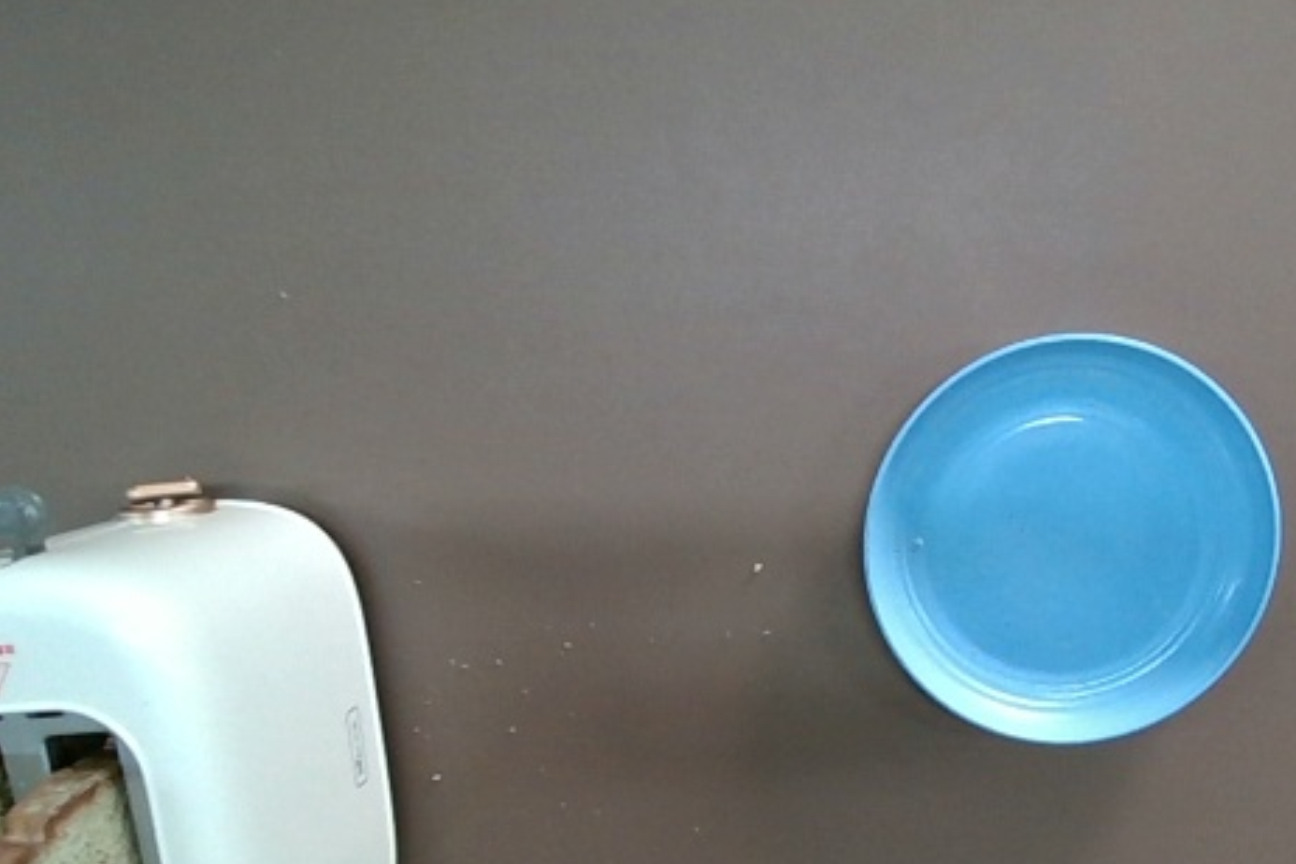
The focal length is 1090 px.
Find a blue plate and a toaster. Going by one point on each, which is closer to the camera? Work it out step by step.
Blue plate: pixel (1072, 525), depth ≈ 52.9 cm
Toaster: pixel (180, 632), depth ≈ 39.0 cm
Compare the depths: 39.0 < 52.9
Closer: toaster
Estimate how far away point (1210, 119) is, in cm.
50.0
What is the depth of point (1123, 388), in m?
0.510
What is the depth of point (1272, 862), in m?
0.575
